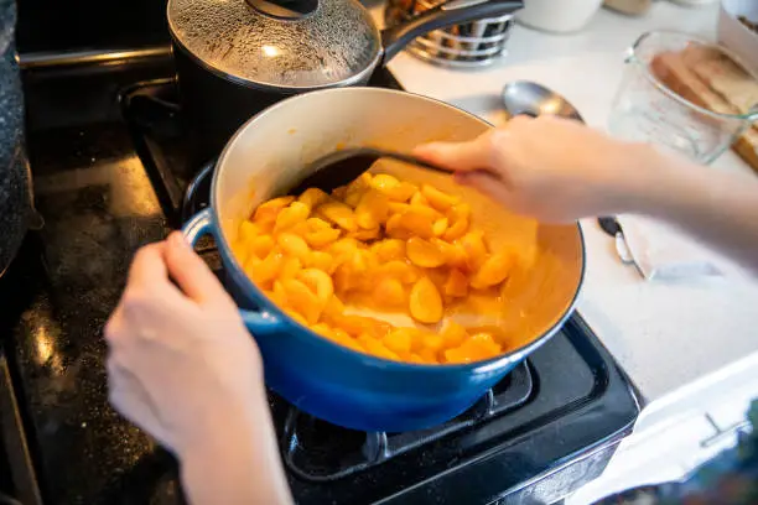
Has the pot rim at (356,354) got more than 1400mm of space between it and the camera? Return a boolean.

false

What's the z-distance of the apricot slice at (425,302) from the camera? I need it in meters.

0.78m

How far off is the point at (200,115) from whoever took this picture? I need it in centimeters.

85cm

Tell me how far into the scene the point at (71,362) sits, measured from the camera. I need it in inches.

30in

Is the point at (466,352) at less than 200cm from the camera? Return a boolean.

true

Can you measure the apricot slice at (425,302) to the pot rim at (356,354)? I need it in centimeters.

16cm

